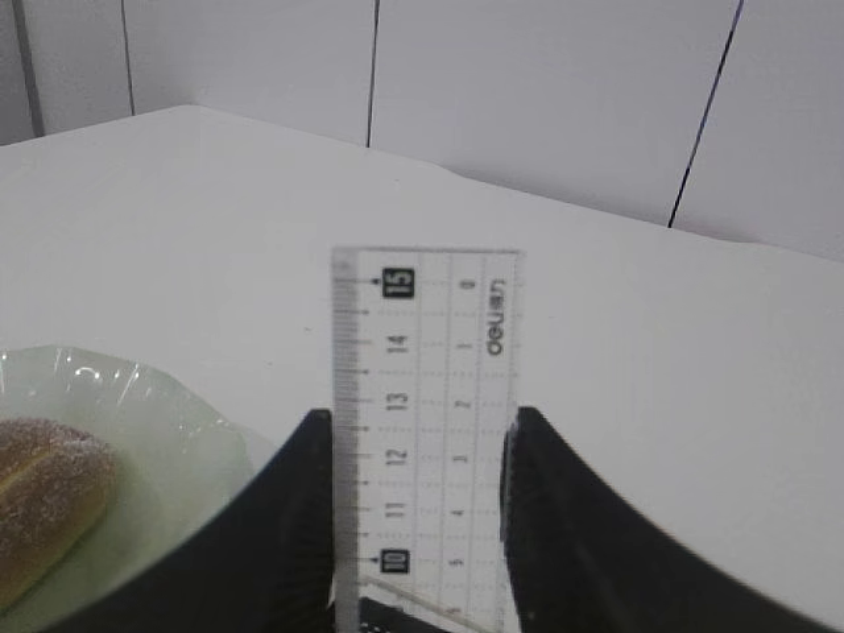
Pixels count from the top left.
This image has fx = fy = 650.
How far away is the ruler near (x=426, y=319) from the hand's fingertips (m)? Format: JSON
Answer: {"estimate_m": 0.021}
